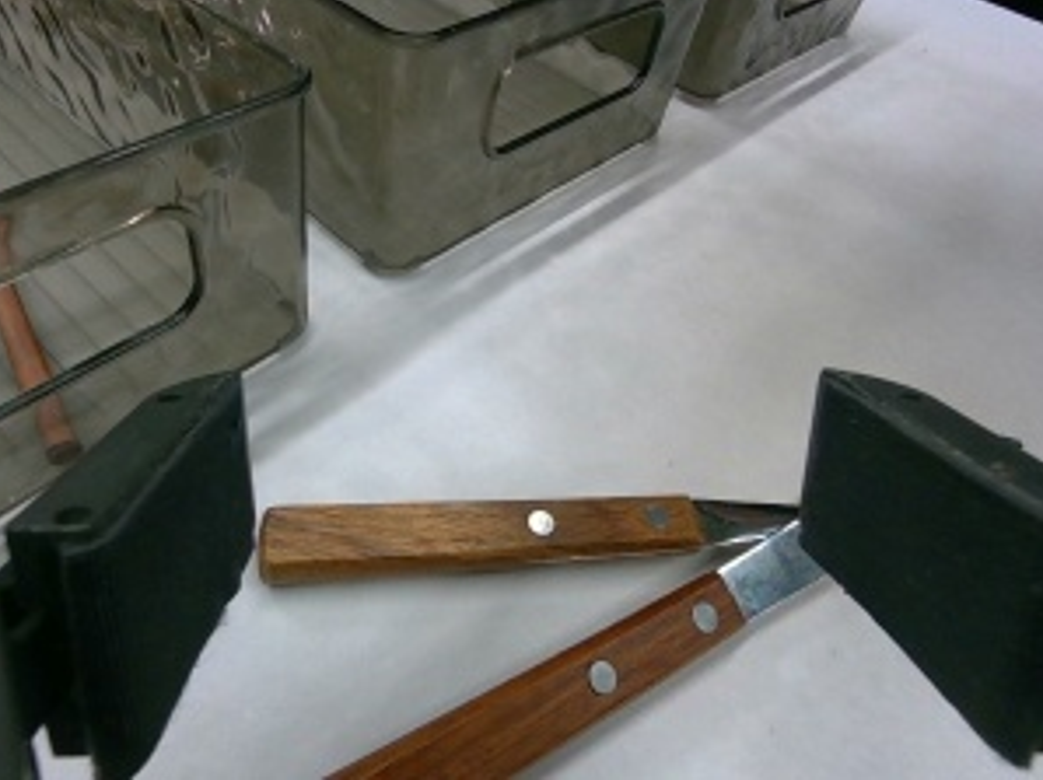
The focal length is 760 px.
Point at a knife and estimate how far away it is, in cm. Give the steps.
Location: (372, 540)
Endpoints: (527, 503), (529, 566)
Size in pixels = √((529 − 527)² + (566 − 503)²) = 63 px
True size ≈ 1.4 cm
Distance = focal length × true size ÷ size in pixels = 760 × 1.4 ÷ 63 = 16.9 cm
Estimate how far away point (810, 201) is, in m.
0.29
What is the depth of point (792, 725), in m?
0.16
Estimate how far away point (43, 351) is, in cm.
19.3
